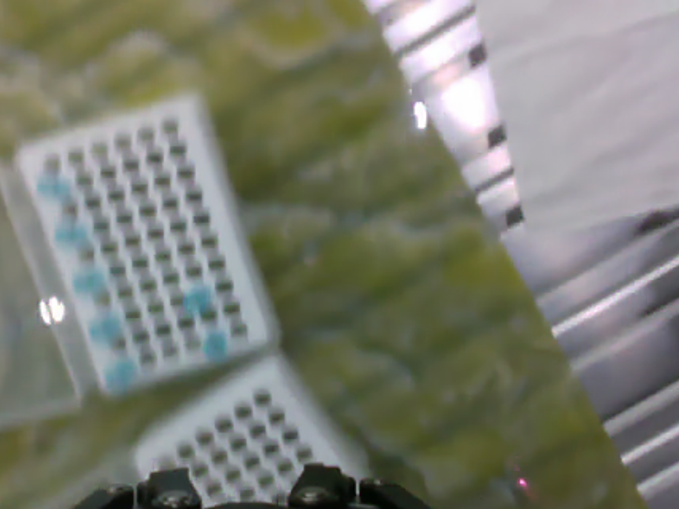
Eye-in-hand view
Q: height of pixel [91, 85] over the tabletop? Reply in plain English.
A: It's 0.0 cm up.
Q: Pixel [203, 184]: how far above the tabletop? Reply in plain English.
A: Its height is 5.7 cm.
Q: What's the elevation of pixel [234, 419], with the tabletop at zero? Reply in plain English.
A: Its height is 6.1 cm.
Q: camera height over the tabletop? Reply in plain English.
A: The camera is at 36.5 cm.
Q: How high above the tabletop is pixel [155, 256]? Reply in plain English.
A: It's 5.7 cm up.
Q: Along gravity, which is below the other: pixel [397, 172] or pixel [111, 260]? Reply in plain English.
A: Pixel [397, 172] is lower.
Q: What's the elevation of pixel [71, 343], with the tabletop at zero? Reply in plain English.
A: Its height is 4.7 cm.
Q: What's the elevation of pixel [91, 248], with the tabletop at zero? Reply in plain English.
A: It's 5.8 cm up.
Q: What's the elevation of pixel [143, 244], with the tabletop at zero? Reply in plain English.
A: It's 5.7 cm up.
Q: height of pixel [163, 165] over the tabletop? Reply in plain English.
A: Its height is 5.7 cm.
